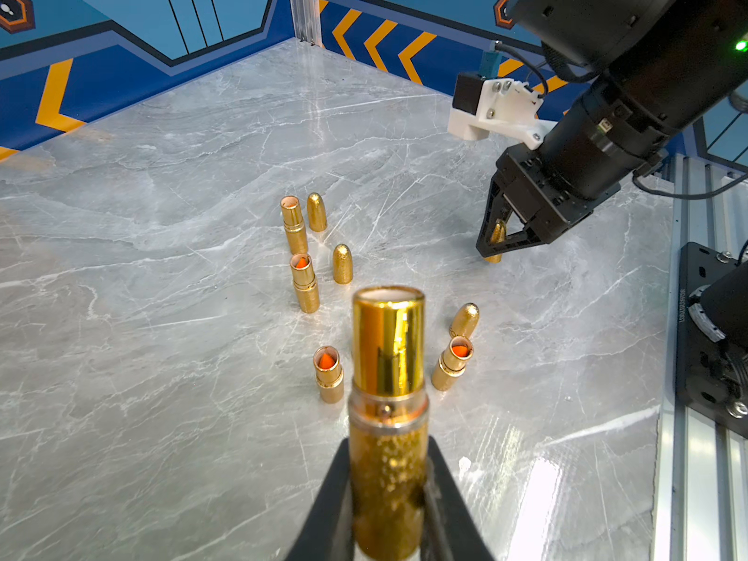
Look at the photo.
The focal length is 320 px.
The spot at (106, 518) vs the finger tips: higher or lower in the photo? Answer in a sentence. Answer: The spot at (106, 518) is lower in the photo.
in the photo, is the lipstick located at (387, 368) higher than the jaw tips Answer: Yes.
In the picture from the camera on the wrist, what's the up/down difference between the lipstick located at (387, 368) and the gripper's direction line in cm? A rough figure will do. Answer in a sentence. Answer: In the gripper's frame, the lipstick located at (387, 368) sits relative to its pointing line, up or down, at 4 centimetres up.
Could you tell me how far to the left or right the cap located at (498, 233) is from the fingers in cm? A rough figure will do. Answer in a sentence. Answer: The arm's lateral step to align the jaws with the cap located at (498, 233) is 10 centimetres right.
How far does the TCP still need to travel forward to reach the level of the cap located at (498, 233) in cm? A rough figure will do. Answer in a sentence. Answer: To be level with the cap located at (498, 233), the gripper must still advance 21 centimetres.
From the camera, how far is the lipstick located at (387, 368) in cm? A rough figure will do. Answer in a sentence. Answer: The distance from the camera to the lipstick located at (387, 368) is 7 centimetres.
